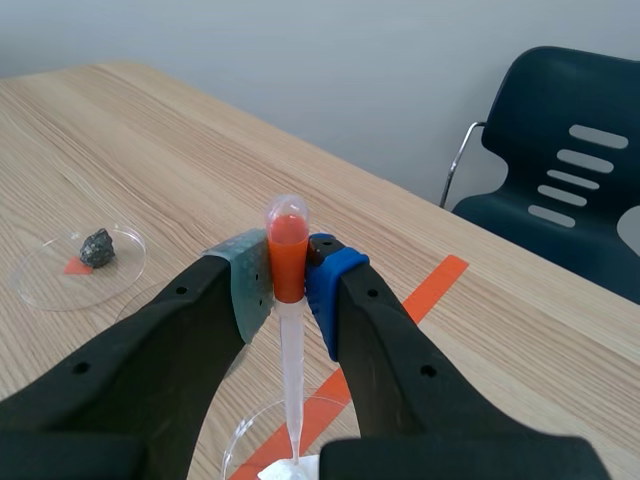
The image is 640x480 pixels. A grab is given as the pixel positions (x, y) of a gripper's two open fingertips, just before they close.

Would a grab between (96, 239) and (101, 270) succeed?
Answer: Yes

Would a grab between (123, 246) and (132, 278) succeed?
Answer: No

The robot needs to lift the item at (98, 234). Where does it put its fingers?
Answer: [[53, 257], [139, 240]]

